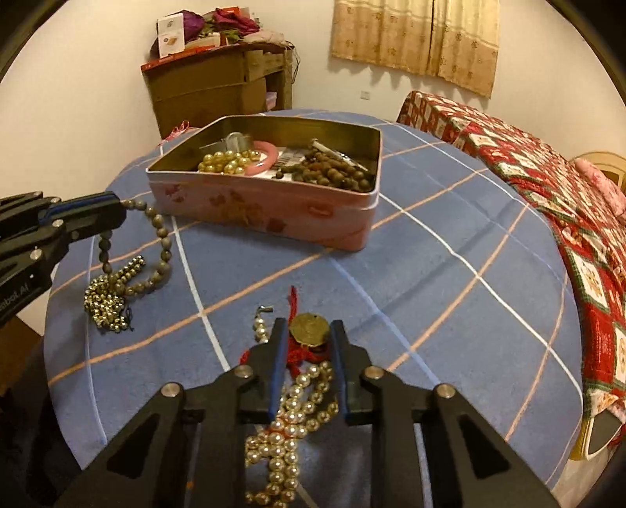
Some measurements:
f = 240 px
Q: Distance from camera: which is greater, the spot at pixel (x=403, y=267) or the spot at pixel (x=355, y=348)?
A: The spot at pixel (x=403, y=267).
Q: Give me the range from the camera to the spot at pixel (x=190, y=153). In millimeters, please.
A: ~223 mm.
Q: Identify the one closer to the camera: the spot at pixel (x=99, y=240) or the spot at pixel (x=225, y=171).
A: The spot at pixel (x=99, y=240).
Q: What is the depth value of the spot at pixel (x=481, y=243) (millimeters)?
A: ~178 mm.
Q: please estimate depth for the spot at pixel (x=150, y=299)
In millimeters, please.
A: ~141 mm.
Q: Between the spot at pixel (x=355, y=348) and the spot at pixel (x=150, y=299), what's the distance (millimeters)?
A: ~137 mm.
